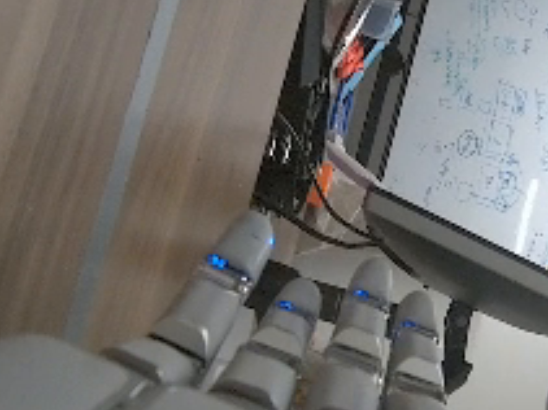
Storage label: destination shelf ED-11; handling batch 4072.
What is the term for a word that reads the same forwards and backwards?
A palindrome
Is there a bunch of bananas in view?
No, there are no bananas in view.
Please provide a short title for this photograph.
Robotic Fingers in a Cluttered Workspace
camera to the whiteboard at pixel x=510, y=115 distance pls
199.7cm
From this vantage point, how far off is the spot at pixel x=89, y=193?
25.8cm
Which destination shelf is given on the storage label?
The destination shelf is ED-11.
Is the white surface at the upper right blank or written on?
Written on
